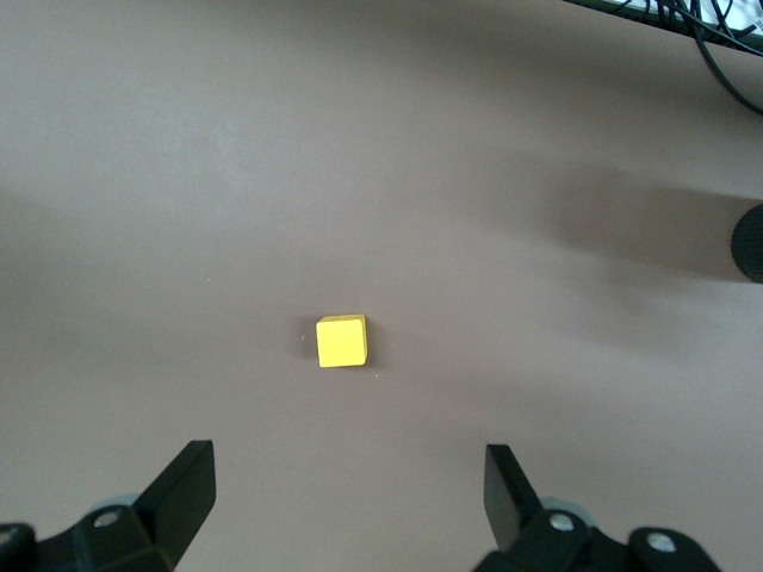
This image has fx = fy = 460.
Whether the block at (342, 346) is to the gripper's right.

no

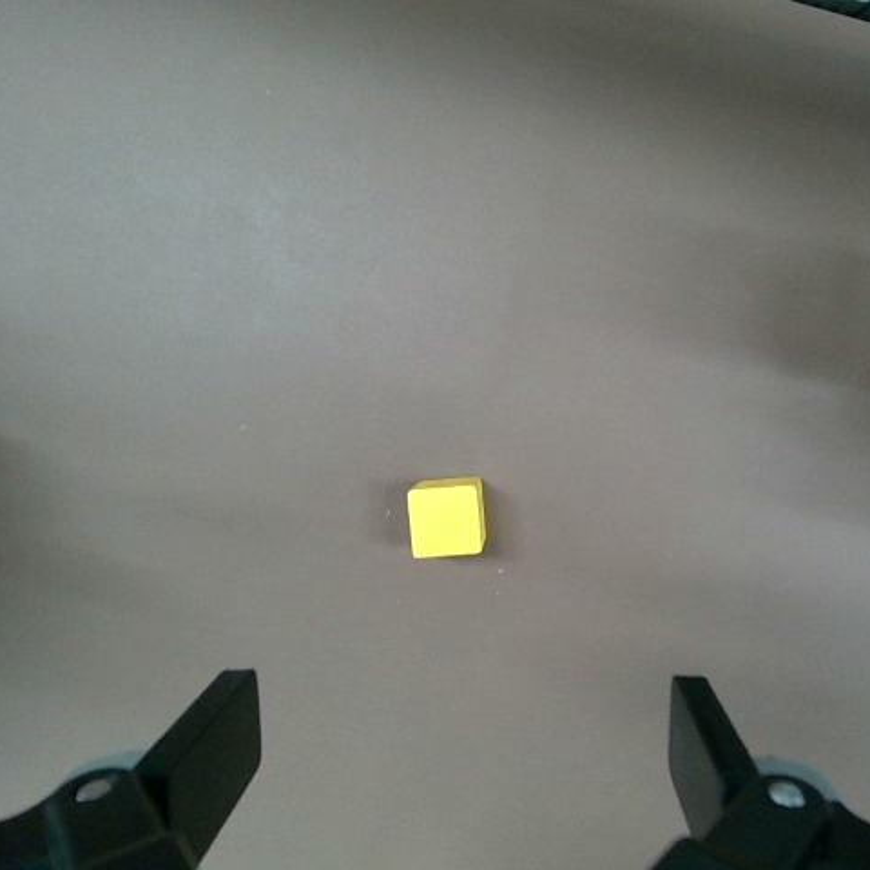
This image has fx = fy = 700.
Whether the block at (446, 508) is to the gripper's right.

no

